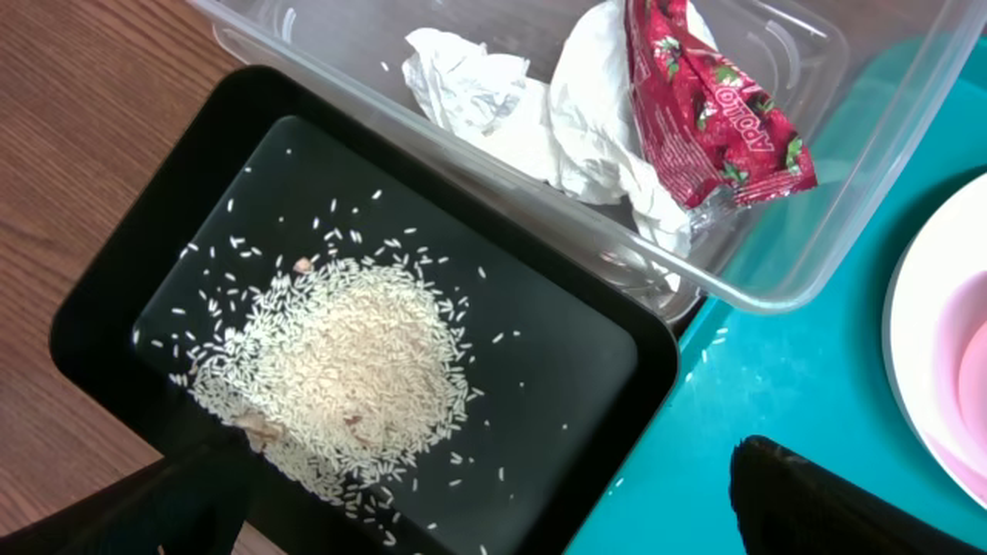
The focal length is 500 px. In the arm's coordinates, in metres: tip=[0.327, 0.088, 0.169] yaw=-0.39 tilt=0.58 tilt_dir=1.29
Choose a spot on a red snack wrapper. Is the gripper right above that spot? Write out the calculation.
Red snack wrapper: at (720, 139)
Going straight down, the gripper lands at: (515, 382)
Gap right in the picture ≈ 0.087 m
Gap up in the picture ≈ 0.106 m
Picture right, in the arm's axes = (cos(yaw), sin(yaw)) = (cos(-0.39), sin(-0.39)) = (0.925, -0.380)
Picture up, in the arm's axes = (-sin(yaw), cos(yaw)) = (0.380, 0.925)
Move = gap right · picture right + gap up · picture up = 0.087 · (0.925, -0.380) + 0.106 · (0.380, 0.925) = (0.121, 0.065) m
New position = tip + move = (0.327, 0.088) + (0.121, 0.065) = (0.448, 0.153) m
Length of the move = √(0.121² + 0.065²) = 0.137 m
Lined up (within 0.02 m)? 0.137 ≥ 0.02, so no
